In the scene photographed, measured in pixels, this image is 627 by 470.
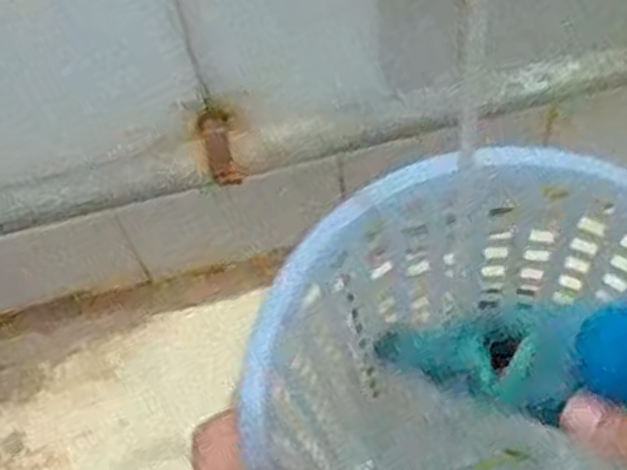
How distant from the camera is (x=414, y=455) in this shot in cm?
56.9

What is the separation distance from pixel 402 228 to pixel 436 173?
3.9cm

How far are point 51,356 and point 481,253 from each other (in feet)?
1.118

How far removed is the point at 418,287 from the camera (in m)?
0.516

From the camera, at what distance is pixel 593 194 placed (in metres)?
0.465

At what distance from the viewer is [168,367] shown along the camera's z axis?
26.05 inches

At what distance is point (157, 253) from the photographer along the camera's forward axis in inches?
26.60

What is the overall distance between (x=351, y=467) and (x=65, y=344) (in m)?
0.243

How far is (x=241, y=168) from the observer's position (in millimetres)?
512

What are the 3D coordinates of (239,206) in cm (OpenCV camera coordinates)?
(-5.3, -2.0, 66.7)

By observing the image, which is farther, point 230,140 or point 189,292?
point 189,292

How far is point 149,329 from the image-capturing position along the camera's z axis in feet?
2.214

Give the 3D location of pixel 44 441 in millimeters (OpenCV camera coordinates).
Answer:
(-190, 148, 649)

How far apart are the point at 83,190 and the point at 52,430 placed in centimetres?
20.3

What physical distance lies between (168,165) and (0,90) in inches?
3.78

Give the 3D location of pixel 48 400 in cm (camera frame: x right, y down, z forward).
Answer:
(-19.0, 12.0, 66.2)

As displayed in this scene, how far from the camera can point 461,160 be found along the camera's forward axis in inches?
18.46

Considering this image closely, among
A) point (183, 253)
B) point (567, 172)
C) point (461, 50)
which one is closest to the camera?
point (567, 172)

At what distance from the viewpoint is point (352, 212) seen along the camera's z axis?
449 mm

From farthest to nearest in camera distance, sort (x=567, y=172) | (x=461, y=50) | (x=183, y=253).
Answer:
1. (x=183, y=253)
2. (x=461, y=50)
3. (x=567, y=172)

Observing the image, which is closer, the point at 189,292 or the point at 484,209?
the point at 484,209

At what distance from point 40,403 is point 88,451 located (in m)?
0.052
